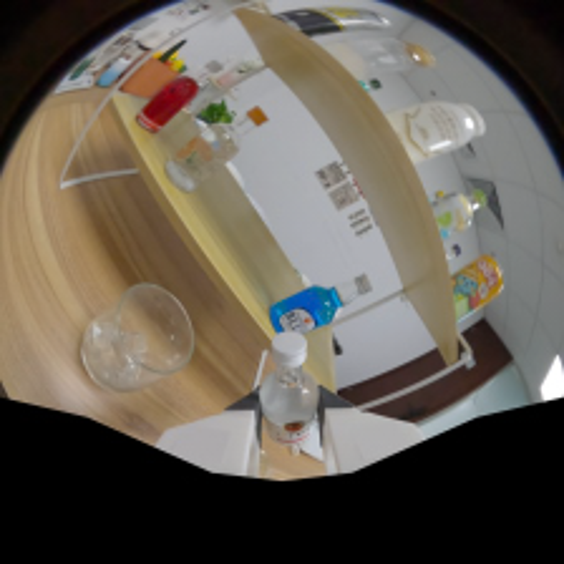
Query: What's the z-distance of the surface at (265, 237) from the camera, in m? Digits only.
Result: 0.32
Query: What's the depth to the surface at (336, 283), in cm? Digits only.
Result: 217
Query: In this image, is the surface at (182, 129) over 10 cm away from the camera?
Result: yes
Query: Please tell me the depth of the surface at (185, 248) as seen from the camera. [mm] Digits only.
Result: 386
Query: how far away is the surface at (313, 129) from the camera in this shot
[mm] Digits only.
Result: 1555
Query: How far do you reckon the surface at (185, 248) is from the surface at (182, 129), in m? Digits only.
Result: 0.22
